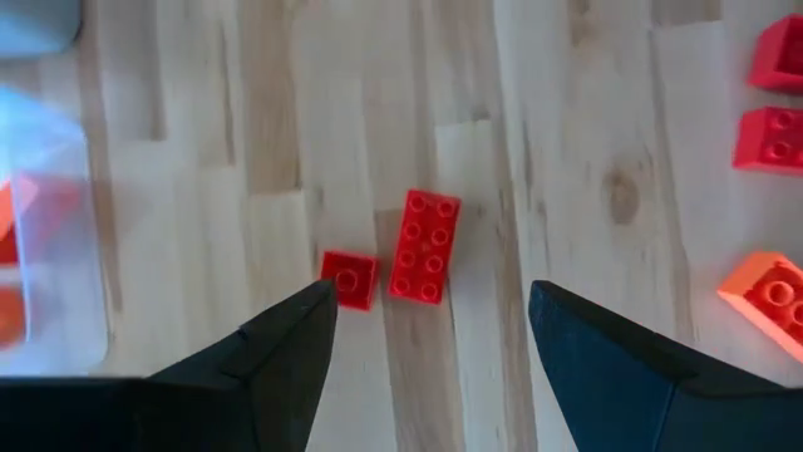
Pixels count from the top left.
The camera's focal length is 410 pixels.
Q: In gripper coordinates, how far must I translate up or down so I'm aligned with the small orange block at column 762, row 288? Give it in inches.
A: 1.9 in down
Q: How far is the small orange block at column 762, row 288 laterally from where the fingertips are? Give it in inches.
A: 7.2 in right
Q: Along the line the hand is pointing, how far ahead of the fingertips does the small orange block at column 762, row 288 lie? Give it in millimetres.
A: 98 mm
